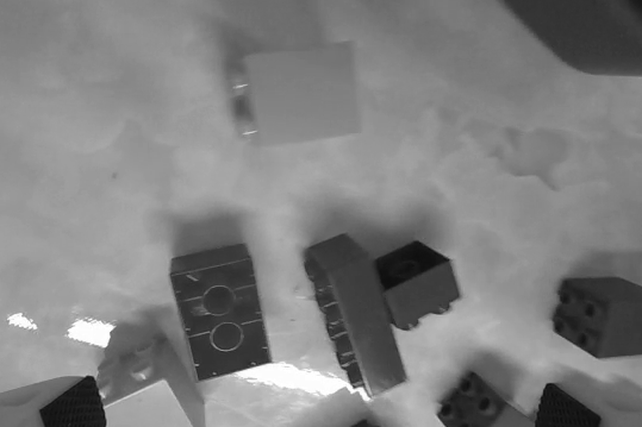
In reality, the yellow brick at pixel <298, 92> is 0.03 m wide.
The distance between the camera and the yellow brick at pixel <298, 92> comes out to 0.16 m.
